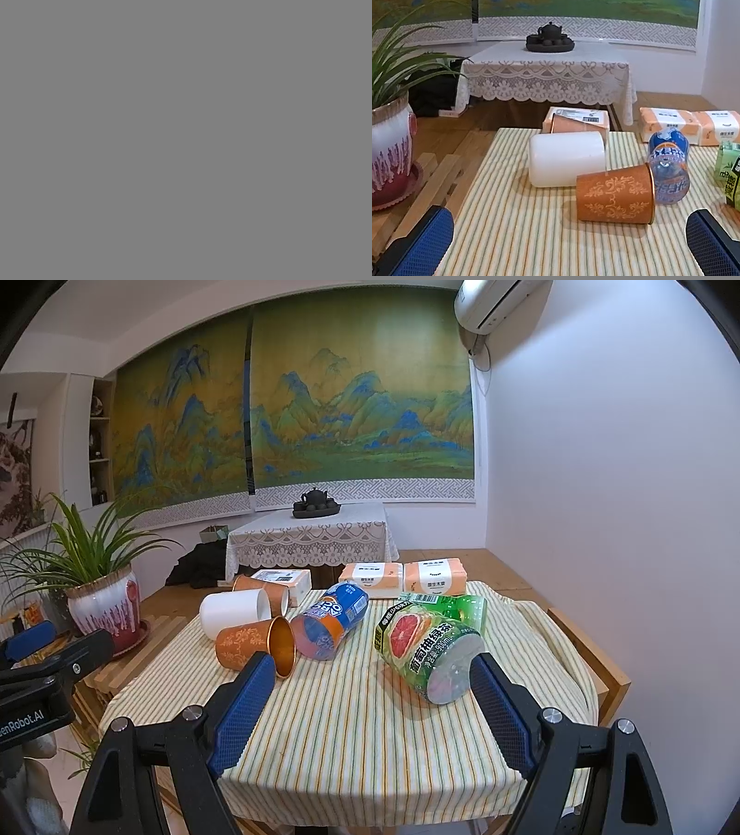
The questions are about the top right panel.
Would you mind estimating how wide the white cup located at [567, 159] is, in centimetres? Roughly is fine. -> around 10 cm
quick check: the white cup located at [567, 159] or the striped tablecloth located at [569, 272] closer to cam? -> the striped tablecloth
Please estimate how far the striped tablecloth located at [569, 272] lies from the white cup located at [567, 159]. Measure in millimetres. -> around 142 mm
